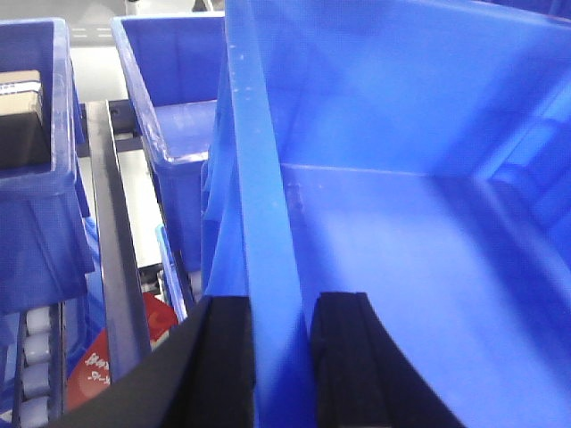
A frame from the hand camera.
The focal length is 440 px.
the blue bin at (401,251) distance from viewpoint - 0.359 meters
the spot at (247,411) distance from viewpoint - 0.077 meters
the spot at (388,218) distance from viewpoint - 0.379 meters
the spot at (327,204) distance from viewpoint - 0.365 meters
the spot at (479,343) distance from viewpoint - 0.309 meters
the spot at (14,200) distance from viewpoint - 0.372 meters
